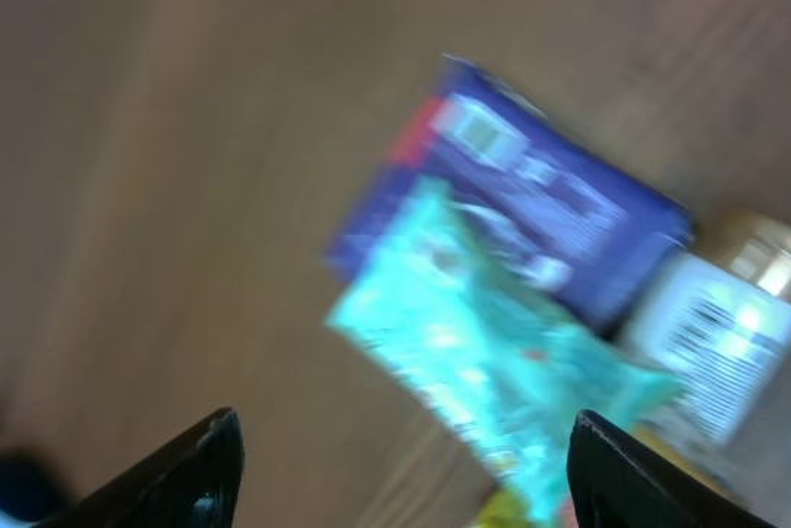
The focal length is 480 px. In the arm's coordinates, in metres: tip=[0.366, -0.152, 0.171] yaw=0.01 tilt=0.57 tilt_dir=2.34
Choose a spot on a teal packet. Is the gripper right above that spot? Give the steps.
Teal packet: pixel (495, 360)
Where the gripper would land: (516, 336)
Offset right in the image ≈ -0.008 m
Offset up in the image ≈ -0.010 m
Image right, in the arm's axes = (cos(yaw), sin(yaw)) = (cos(0.01), sin(0.01)) = (1.000, 0.010)
Image up, in the arm's axes = (-sin(yaw), cos(yaw)) = (-0.010, 1.000)
Move = offset right * image right + offset up * image up = -0.008 * (1.000, 0.010) + (-0.010) * (-0.010, 1.000) = (-0.008, -0.010) m
Target = tip + move = (0.366, -0.152) + (-0.008, -0.010) = (0.358, -0.162) m
Length of the move = sqrt((-0.008)^2 + (-0.010)^2) = 0.013 m
Lined up (within 0.02 m)? 0.013 < 0.02, so yes
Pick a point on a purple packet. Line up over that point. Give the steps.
Purple packet: pixel (554, 191)
Where the gripper would land: (516, 336)
Offset right in the image ≈ 0.015 m
Offset up in the image ≈ 0.063 m
Image right, in the arm's axes = (cos(yaw), sin(yaw)) = (cos(0.01), sin(0.01)) = (1.000, 0.010)
Image up, in the arm's axes = (-sin(yaw), cos(yaw)) = (-0.010, 1.000)
Move = offset right * image right + offset up * image up = 0.015 * (1.000, 0.010) + 0.063 * (-0.010, 1.000) = (0.014, 0.063) m
Target = tip + move = (0.366, -0.152) + (0.014, 0.063) = (0.380, -0.089) m
Length of the move = sqrt(0.014^2 + 0.063^2) = 0.065 m
Lined up already (within 0.02 m)? 0.065 >= 0.02, so no
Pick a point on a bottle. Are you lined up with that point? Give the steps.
Bottle: pixel (714, 345)
Where the gripper would land: (516, 336)
Offset right in the image ≈ 0.076 m
Offset up in the image ≈ -0.001 m
Image right, in the arm's axes = (cos(yaw), sin(yaw)) = (cos(0.01), sin(0.01)) = (1.000, 0.010)
Image up, in the arm's axes = (-sin(yaw), cos(yaw)) = (-0.010, 1.000)
Move = offset right * image right + offset up * image up = 0.076 * (1.000, 0.010) + (-0.001) * (-0.010, 1.000) = (0.076, 0.000) m
Target = tip + move = (0.366, -0.152) + (0.076, 0.000) = (0.442, -0.152) m
Length of the move = sqrt(0.076^2 + 0.000^2) = 0.076 m
Lined up (within 0.02 m)? 0.076 >= 0.02, so no
